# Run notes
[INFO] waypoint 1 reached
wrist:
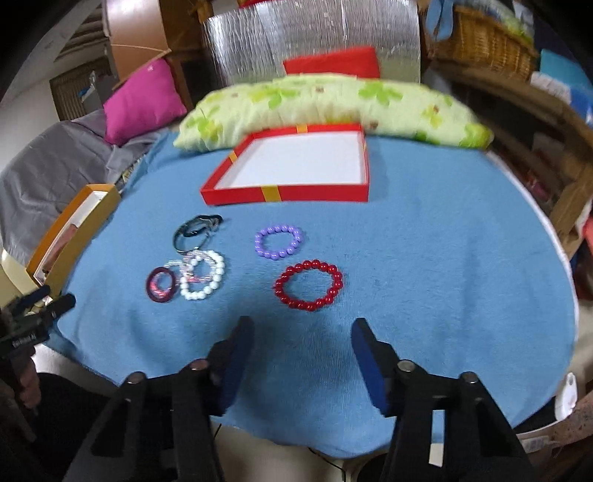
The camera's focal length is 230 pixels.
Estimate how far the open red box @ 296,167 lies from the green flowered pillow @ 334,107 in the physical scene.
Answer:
~179 mm
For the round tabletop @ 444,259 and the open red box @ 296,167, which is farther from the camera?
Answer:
The open red box is more distant.
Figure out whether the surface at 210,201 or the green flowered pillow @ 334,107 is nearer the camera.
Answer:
The surface at 210,201.
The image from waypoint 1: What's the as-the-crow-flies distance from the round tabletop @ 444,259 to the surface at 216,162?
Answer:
Best guess: 508 mm.
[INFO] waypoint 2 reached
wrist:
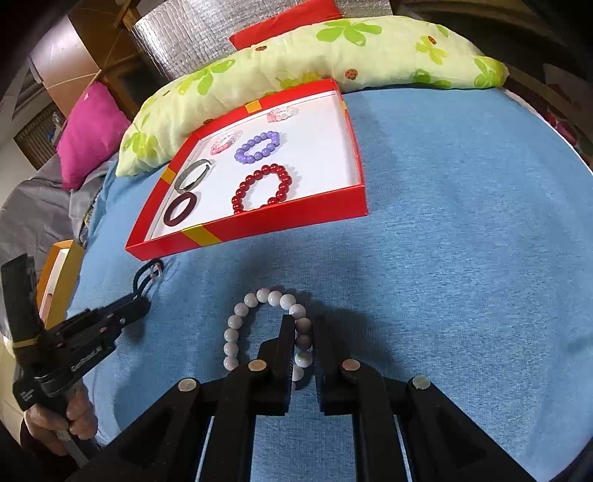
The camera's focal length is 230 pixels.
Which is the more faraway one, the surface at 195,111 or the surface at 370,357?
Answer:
It would be the surface at 195,111.
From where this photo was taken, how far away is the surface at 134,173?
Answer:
Looks like 386 mm.
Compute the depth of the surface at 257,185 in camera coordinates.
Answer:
212 mm.
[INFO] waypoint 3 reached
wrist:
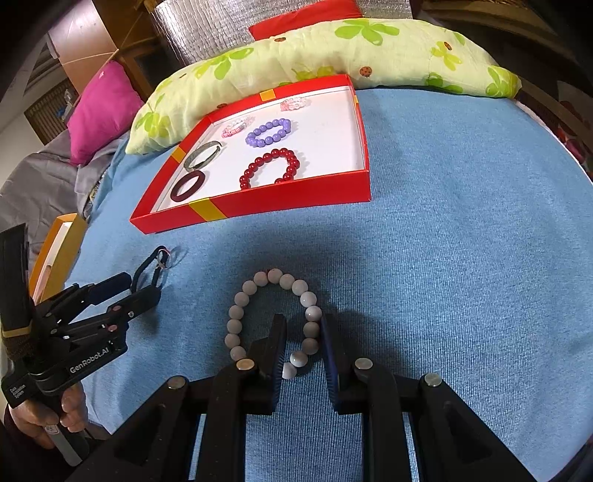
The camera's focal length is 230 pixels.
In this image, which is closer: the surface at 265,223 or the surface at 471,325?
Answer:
The surface at 471,325 is closer.
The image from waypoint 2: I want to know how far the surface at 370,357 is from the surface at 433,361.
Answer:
I get 35 mm.
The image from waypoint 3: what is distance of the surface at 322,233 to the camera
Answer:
About 158 mm.
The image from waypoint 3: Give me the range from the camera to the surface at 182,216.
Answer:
I'd say 197 mm.
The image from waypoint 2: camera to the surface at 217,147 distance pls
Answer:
Roughly 301 mm from the viewpoint.
